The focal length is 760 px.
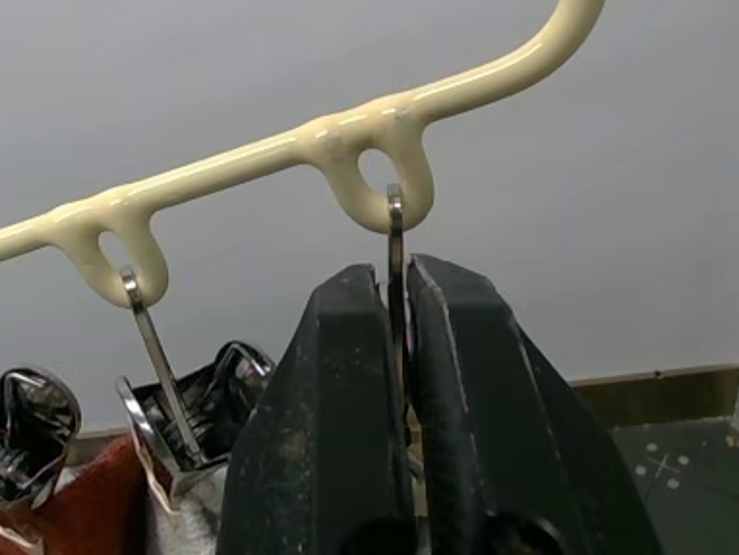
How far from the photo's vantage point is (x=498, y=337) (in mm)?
79

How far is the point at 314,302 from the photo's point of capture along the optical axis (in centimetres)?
8.6

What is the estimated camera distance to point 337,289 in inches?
3.49

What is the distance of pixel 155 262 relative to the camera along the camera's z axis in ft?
0.41

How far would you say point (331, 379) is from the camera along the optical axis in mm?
73

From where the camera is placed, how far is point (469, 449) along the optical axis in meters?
0.07

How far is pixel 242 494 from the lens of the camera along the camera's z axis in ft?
0.22

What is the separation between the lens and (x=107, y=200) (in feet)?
0.40

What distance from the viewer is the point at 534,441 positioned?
68 millimetres
